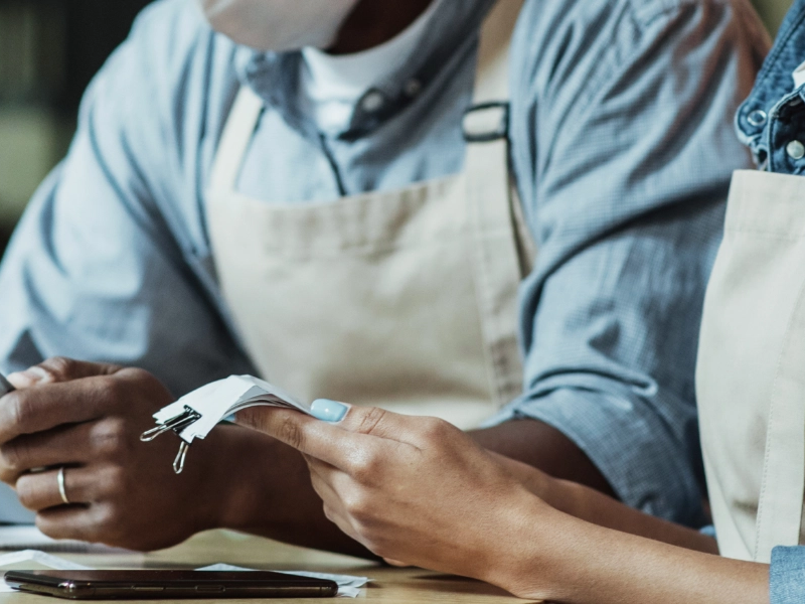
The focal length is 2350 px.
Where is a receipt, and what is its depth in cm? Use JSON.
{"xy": [223, 403], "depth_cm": 112.1}
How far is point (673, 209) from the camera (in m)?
1.528
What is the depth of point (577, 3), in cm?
161.8
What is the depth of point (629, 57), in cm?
157.6
